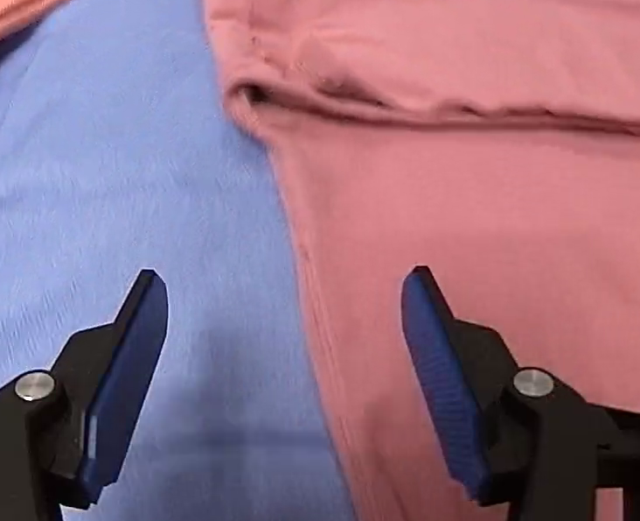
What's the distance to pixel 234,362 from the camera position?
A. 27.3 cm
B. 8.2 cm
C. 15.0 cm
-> C
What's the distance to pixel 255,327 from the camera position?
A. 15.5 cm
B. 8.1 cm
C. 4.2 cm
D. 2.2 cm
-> A
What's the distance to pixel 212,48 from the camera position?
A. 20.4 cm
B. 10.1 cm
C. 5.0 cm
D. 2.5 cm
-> A
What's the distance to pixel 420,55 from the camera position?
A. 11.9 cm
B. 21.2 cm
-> B
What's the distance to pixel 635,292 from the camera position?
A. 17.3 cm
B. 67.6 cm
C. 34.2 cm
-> A
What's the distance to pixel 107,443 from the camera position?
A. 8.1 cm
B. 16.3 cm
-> A
